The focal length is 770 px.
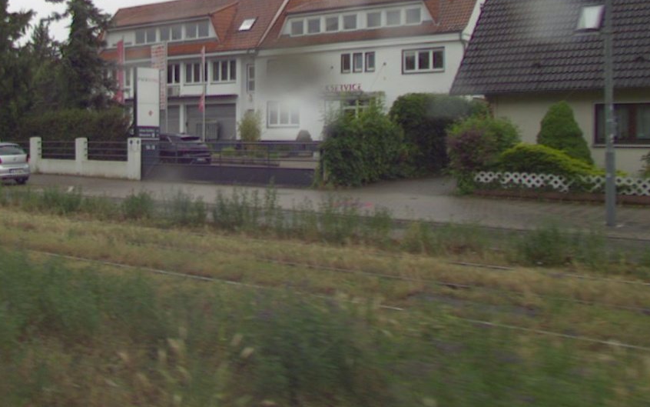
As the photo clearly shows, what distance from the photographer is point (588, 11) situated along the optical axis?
84.5ft

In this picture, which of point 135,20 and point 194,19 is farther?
point 135,20

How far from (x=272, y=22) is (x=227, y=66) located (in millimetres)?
5059

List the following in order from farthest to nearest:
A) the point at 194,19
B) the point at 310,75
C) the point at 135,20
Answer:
the point at 135,20, the point at 194,19, the point at 310,75

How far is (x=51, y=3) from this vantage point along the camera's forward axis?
30.3m

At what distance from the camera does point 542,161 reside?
19.8 metres

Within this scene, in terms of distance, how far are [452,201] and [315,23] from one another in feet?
115

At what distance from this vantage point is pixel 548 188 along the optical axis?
19.7 metres

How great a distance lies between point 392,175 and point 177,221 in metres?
13.7

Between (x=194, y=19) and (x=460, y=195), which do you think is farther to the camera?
(x=194, y=19)

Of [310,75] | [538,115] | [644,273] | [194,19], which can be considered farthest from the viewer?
[194,19]

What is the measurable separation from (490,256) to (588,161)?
1323cm

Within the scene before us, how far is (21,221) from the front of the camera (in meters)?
13.1

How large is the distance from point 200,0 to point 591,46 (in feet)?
140

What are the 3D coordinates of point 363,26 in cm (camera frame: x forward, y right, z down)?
(5062, 239, -1115)

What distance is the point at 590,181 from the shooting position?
19.2 metres

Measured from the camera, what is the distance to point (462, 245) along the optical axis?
35.8 feet

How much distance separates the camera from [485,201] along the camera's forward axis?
66.4ft

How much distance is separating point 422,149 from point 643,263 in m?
18.1

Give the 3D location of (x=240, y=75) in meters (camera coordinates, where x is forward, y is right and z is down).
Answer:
(54.60, -6.06, -8.85)

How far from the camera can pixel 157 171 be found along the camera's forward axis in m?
26.4

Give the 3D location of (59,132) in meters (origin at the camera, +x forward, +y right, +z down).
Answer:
(29.32, -10.57, -2.65)
